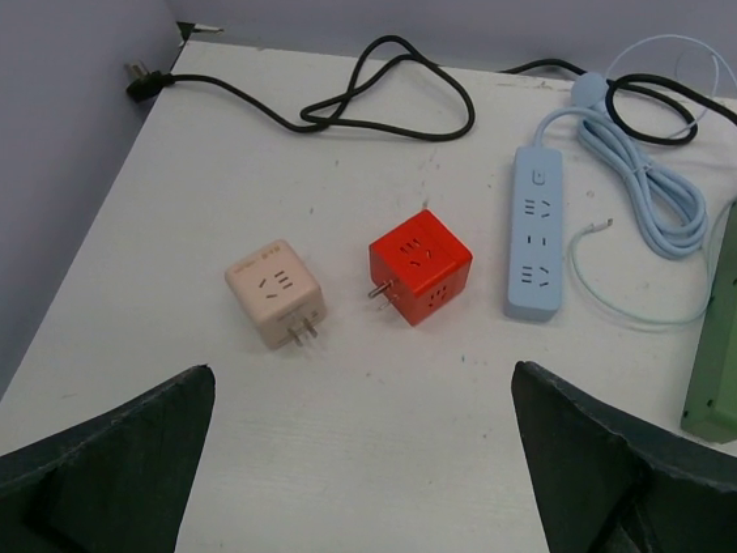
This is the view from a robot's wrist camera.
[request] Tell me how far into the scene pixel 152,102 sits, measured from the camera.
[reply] ~0.609 meters
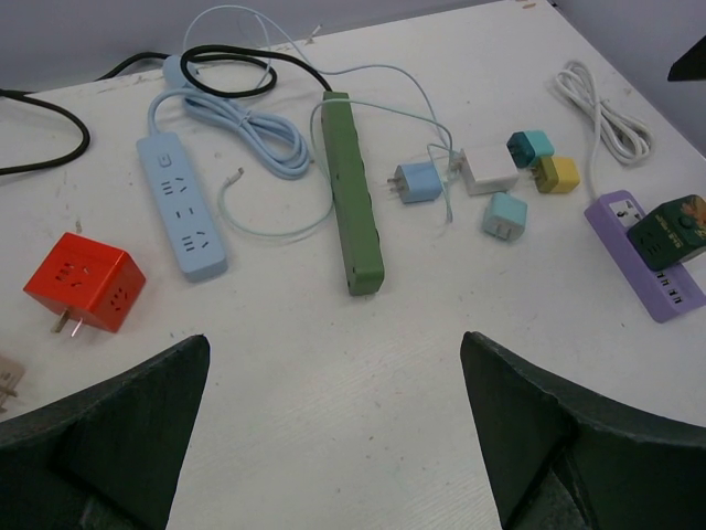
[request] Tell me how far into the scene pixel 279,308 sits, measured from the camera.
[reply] ~0.421 meters
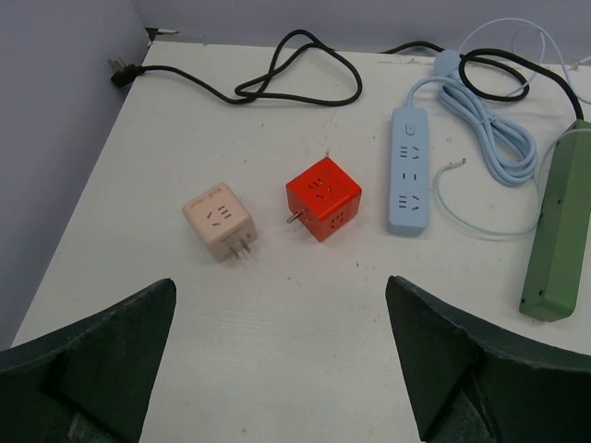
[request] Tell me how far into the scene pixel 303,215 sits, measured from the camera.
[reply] ~0.399 meters
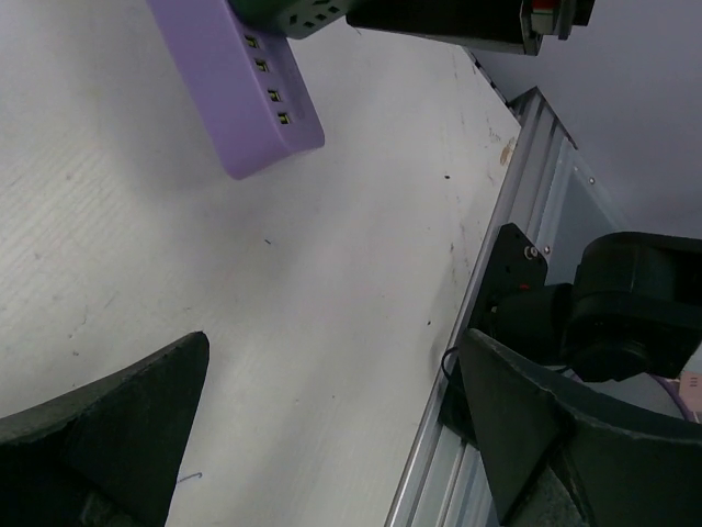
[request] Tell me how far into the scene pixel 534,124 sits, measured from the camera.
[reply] ~0.485 meters
